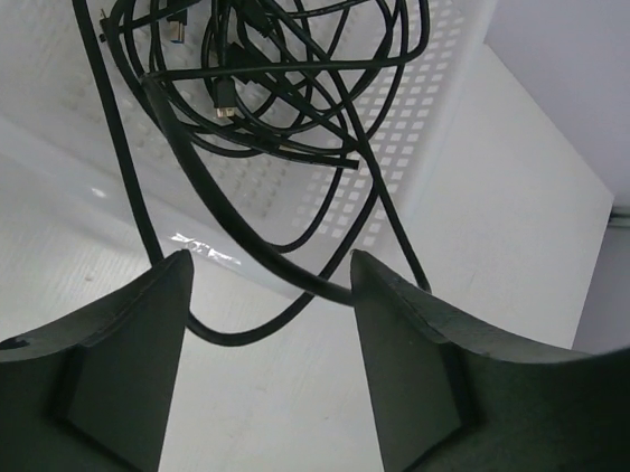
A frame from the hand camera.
The off-center distance of the white perforated plastic basket at (17, 79) from the gripper centerline is 15 cm to the left.
Measured along the approach axis, the fingertips are short of the white perforated plastic basket at (17, 79) by 15 cm.
